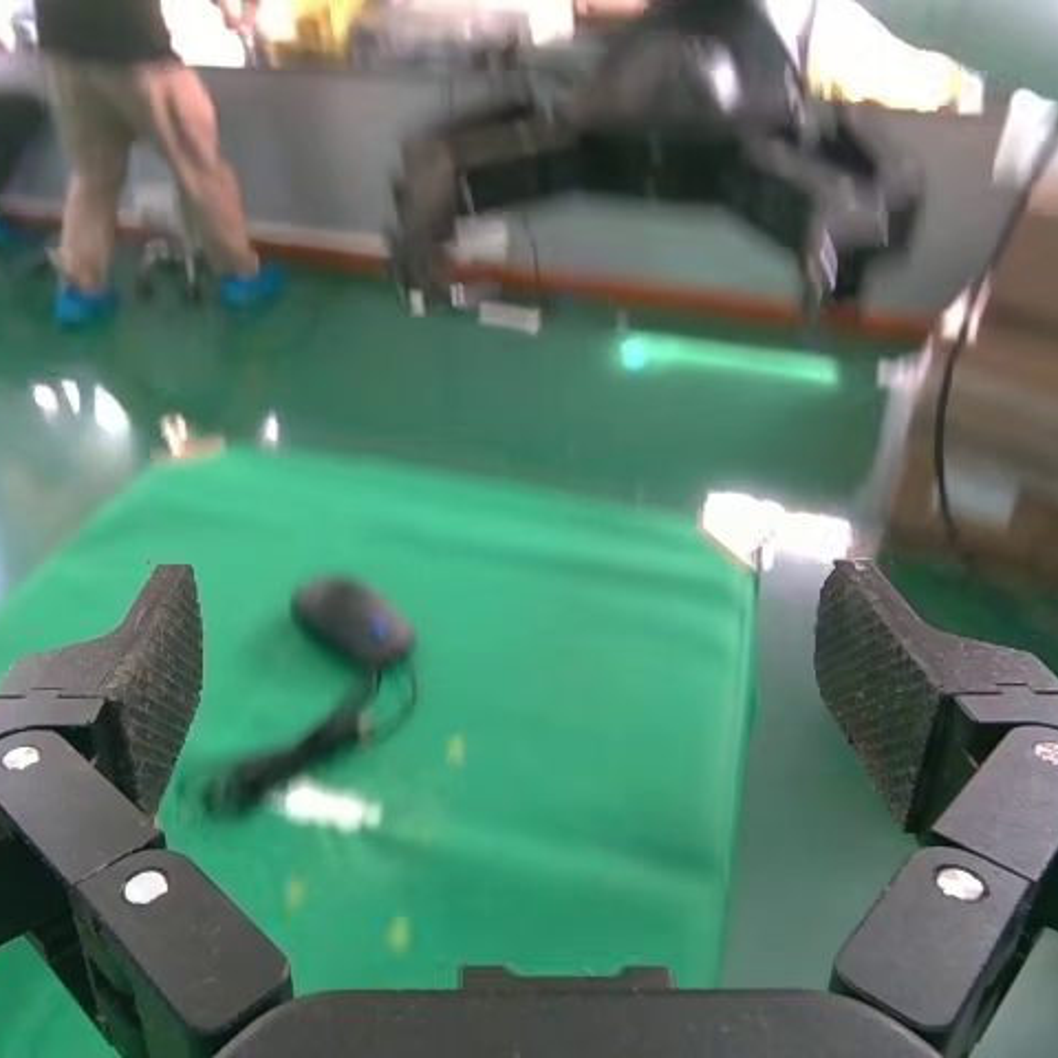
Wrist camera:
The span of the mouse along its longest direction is 96 millimeters.
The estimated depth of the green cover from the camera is 576 millimeters.
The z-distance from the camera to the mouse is 706 millimeters.
